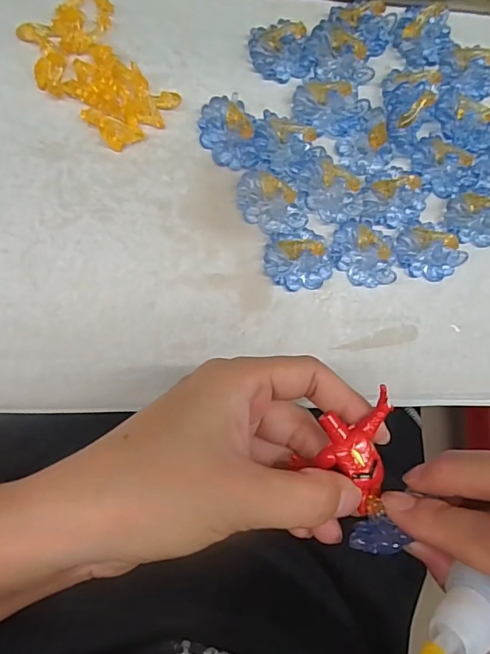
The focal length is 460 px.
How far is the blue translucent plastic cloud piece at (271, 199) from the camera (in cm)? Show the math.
Opposite edges: (242, 214), (306, 214)
Real size ≈ 3.2 cm
Apparent size = 306 - 242 = 64 px
Distance = focal length · real size / apparent size = 460 · 3.2 / 64 = 23.0 cm
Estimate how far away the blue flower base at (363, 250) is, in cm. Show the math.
Opposite edges: (365, 224), (365, 287)
Real size ≈ 3.3 cm
Apparent size = 287 - 224 = 63 px
Distance = focal length · real size / apparent size = 460 · 3.3 / 63 = 24.1 cm
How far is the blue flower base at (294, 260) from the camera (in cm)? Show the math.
Opposite edges: (263, 261), (332, 261)
Real size ≈ 3.5 cm
Apparent size = 332 - 263 = 69 px
Distance = focal length · real size / apparent size = 460 · 3.5 / 69 = 23.3 cm
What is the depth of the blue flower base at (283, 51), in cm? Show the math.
Opposite edges: (280, 19), (279, 83)
Real size ≈ 3.3 cm
Apparent size = √((280 - 279)² + (83 - 19)²) = 64 px
Distance = focal length · real size / apparent size = 460 · 3.3 / 64 = 23.7 cm
